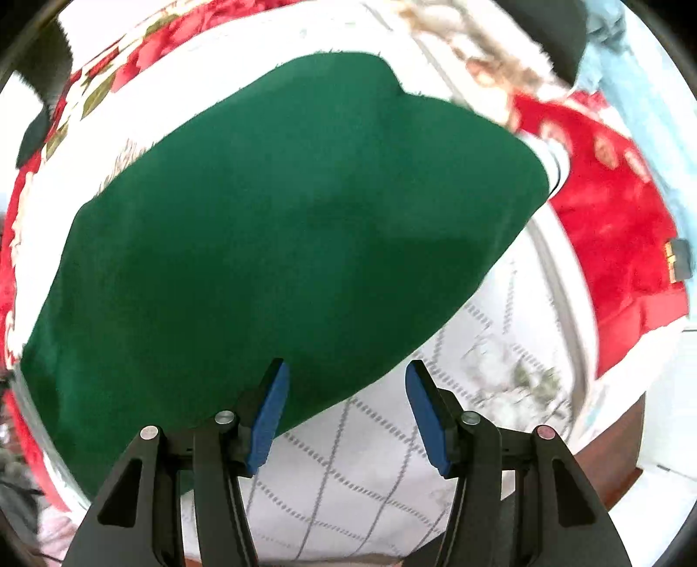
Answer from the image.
### In three-dimensional space, how far apart are the spot at pixel x=277, y=152 and the spot at pixel x=277, y=344?
approx. 11.6 centimetres

### How far away from the viewer does the spot at pixel x=208, y=354 sit?
approx. 13.5 centimetres

### Can you measure the spot at pixel x=257, y=121 to the spot at pixel x=282, y=260?
approx. 10.1 centimetres

### Using depth, how far is the spot at pixel x=162, y=296 from the spot at pixel x=208, y=354?
approx. 4.6 centimetres

### Compute the depth of the spot at pixel x=175, y=370 in camera coordinates.
approx. 13.0 centimetres

